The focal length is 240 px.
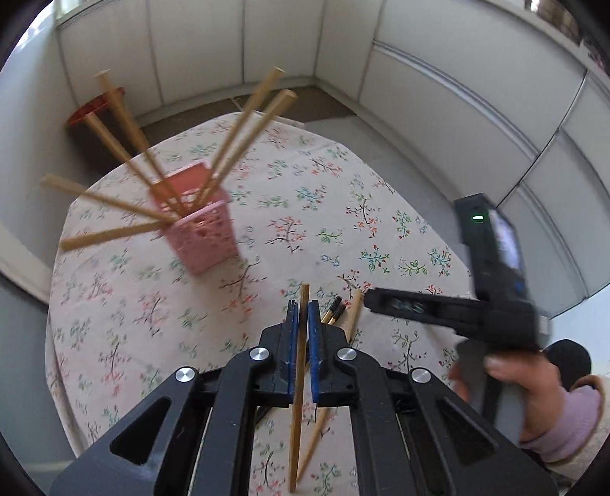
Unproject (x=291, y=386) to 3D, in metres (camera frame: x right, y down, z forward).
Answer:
(-0.005, 0.046, 0.069)

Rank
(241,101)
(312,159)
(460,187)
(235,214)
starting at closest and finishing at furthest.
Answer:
(235,214)
(312,159)
(460,187)
(241,101)

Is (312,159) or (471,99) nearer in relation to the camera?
(312,159)

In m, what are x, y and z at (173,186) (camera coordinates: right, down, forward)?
(-0.143, -0.067, 0.224)

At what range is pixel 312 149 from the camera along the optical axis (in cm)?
41.4

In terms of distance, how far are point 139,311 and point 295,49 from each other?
4.167 ft

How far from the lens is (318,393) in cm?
6.5

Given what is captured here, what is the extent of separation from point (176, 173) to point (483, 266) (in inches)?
11.47

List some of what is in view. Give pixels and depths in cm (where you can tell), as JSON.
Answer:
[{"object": "counter", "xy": [151, 306], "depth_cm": 24.0}, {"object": "single wooden chopstick", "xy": [299, 383]}, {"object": "pink holder", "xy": [201, 237], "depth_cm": 22.5}]

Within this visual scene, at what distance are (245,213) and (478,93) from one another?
28.55 inches

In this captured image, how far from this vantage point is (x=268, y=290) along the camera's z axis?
271 mm

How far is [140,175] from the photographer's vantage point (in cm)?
19.2

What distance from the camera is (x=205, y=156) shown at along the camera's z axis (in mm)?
369

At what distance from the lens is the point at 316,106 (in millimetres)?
1016

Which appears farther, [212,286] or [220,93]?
[220,93]

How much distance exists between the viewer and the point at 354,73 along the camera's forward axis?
83.2 cm

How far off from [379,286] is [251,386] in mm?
248

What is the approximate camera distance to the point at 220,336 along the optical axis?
0.778ft
